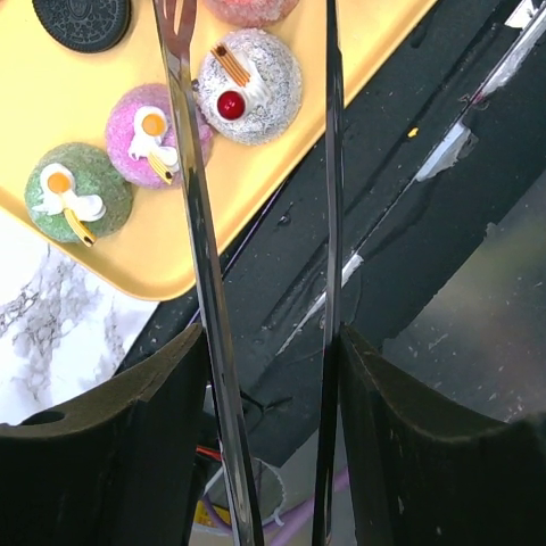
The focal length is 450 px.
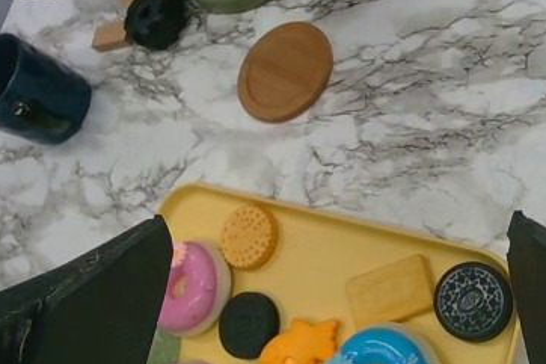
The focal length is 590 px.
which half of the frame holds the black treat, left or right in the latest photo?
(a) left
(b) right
(b) right
